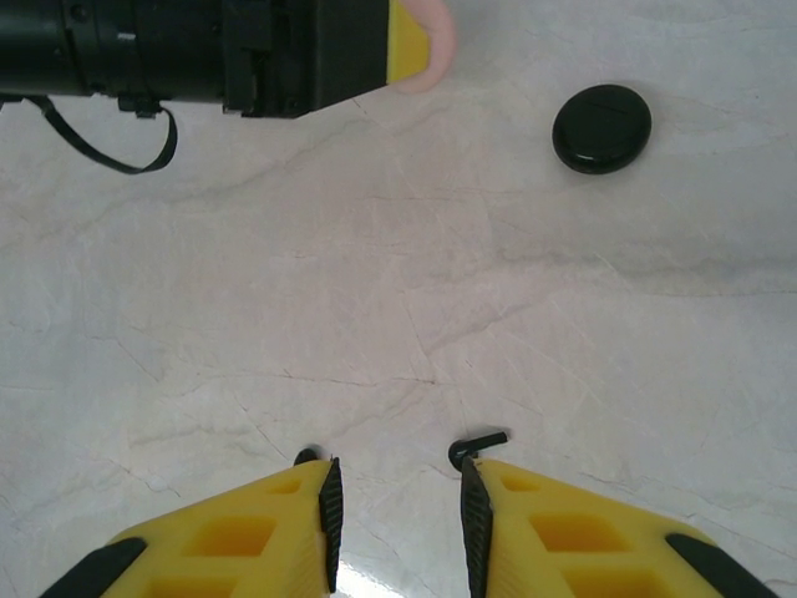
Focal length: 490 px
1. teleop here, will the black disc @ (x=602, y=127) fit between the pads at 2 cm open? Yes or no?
No
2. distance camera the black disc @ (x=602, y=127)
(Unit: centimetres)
About 25.6 cm.
